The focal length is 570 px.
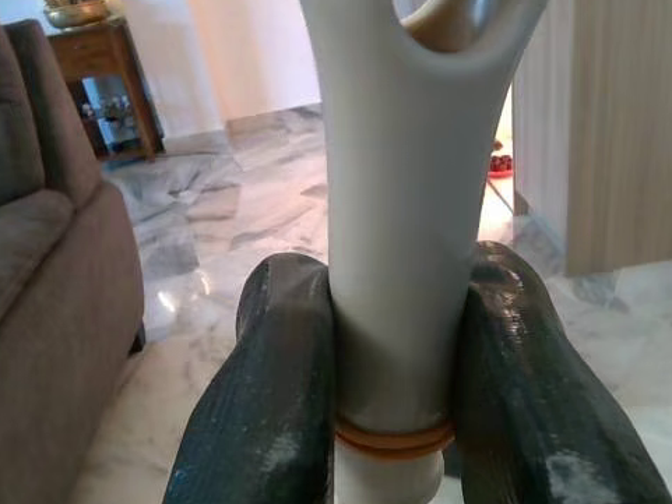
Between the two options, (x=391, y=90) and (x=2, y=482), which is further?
(x=2, y=482)

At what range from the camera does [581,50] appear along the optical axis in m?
1.201

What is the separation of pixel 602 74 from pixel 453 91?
4.407ft

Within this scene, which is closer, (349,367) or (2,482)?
(349,367)

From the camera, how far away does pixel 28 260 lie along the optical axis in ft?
3.136

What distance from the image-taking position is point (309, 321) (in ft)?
0.249

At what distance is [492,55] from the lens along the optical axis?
63 millimetres

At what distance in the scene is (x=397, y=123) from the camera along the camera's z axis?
0.063 metres

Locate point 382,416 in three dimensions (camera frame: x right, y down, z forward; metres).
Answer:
(0.007, 0.025, 0.087)

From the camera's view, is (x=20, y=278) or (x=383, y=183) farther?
(x=20, y=278)

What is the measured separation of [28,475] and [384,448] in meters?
0.992

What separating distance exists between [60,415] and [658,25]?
137.6 cm

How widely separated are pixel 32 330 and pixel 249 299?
0.979 m

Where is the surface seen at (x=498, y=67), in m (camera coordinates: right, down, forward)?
(0.018, -0.021, 0.064)

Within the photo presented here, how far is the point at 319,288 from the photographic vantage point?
0.083m

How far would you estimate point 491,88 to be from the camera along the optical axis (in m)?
0.065

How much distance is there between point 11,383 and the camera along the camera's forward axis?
886mm

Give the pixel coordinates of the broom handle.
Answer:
[404, 194]
